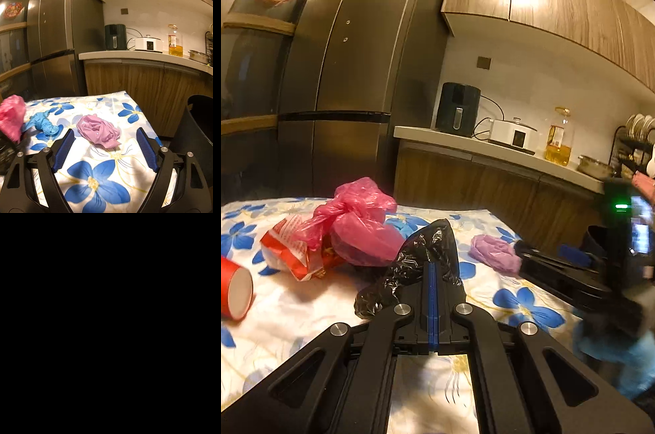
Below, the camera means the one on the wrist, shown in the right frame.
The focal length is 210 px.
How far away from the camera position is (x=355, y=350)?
0.06m

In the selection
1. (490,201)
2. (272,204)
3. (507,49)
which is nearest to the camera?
(272,204)

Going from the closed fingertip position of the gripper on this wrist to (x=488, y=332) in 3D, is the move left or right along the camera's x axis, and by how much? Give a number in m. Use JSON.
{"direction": "right", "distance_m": 0.023}

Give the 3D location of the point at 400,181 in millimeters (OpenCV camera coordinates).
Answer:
(-168, -162, 914)

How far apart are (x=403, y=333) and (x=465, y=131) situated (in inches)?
43.66

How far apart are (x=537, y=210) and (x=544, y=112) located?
30.33 inches

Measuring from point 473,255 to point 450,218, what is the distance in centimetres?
18.9

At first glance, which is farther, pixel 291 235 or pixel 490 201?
pixel 490 201

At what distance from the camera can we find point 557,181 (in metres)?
0.75

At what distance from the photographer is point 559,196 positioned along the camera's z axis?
0.77 m

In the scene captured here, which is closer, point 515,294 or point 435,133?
point 515,294

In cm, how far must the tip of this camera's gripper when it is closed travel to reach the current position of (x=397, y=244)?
6.5

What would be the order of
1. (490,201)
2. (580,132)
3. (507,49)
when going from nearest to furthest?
(490,201) < (507,49) < (580,132)

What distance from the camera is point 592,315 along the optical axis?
107mm

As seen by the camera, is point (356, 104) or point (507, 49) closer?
point (356, 104)

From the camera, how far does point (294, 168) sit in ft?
2.82

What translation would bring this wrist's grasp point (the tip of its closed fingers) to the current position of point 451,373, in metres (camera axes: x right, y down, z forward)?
(0.016, 0.097, 0.008)

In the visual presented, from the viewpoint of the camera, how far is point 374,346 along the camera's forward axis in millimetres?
60

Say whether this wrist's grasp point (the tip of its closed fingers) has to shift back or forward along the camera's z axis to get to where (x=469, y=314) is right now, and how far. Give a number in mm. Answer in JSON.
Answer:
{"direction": "back", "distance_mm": 51}

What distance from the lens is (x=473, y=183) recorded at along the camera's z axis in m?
0.84

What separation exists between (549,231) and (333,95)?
1120mm

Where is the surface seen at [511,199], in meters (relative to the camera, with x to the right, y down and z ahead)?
(0.306, -0.074, 0.828)

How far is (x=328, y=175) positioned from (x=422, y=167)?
42.6 centimetres

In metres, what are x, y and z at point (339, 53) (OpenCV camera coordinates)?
(-0.411, -0.700, 0.597)

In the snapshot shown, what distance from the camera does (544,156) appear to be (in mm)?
1090

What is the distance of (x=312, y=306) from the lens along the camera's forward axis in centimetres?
16.4
